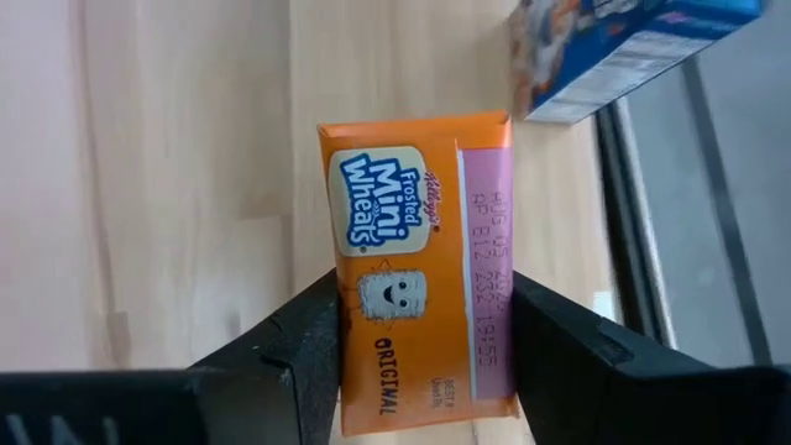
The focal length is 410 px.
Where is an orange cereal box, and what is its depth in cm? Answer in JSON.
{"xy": [418, 173], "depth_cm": 8.5}
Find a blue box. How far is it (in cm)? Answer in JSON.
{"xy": [595, 47], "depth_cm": 18.3}
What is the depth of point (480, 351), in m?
0.088
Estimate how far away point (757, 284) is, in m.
1.338
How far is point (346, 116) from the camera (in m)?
0.240
